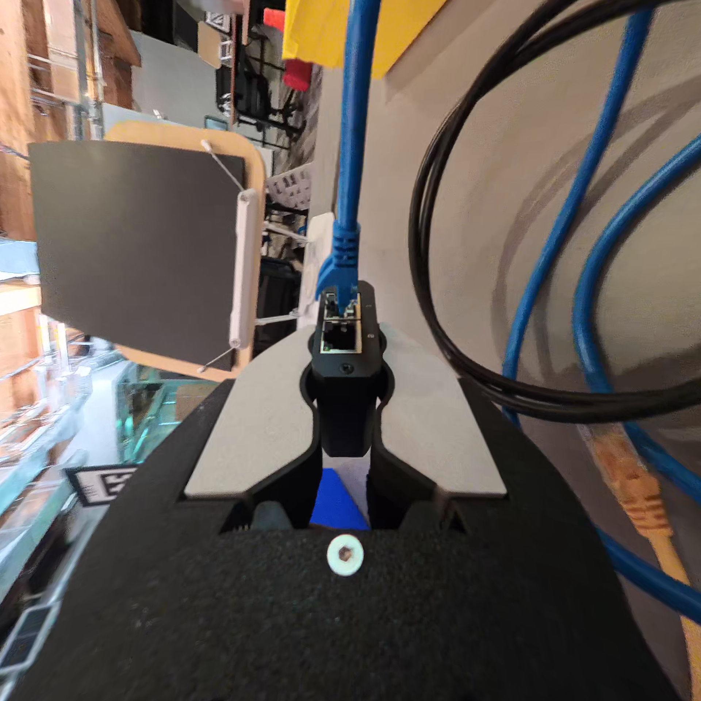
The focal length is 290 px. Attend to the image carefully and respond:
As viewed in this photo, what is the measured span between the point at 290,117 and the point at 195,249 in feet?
17.487

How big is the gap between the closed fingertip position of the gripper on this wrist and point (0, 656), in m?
5.823

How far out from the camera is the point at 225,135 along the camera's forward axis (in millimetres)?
371

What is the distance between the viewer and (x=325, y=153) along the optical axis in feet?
1.654

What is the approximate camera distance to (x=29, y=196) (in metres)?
3.679

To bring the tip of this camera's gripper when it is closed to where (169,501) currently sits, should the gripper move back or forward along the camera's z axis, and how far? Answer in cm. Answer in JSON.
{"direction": "back", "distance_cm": 8.3}

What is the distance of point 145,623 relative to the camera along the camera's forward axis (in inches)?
1.65

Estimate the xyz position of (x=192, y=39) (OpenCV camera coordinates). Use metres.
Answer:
(-1.662, -3.268, 3.088)

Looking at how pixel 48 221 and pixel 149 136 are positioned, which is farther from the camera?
pixel 48 221

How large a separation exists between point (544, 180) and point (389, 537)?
0.588 feet

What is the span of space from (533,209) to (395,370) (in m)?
0.128

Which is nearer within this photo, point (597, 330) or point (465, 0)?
point (597, 330)

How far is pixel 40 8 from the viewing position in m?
3.661

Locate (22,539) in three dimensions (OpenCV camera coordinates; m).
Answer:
(-3.553, 2.048, 3.182)

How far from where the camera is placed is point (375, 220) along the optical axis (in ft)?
1.054

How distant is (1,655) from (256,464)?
5.839 meters

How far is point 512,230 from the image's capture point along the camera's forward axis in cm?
16.5

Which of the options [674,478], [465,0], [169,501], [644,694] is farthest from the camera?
[465,0]

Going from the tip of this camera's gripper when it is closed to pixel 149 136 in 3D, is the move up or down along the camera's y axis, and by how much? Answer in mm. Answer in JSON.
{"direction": "up", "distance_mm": 271}

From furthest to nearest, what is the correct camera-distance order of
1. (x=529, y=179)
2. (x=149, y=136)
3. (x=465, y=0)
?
(x=149, y=136), (x=465, y=0), (x=529, y=179)

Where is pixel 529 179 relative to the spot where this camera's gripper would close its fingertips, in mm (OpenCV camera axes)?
(97, -81, 14)

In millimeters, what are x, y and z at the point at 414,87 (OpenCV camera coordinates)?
(57, -233, 261)

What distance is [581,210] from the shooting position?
0.437 feet

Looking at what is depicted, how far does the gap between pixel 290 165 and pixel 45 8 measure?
306.4 cm

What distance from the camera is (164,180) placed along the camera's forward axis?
15.44 inches

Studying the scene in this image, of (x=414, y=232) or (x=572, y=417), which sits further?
(x=414, y=232)

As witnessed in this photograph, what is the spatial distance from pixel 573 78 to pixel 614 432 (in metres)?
0.161
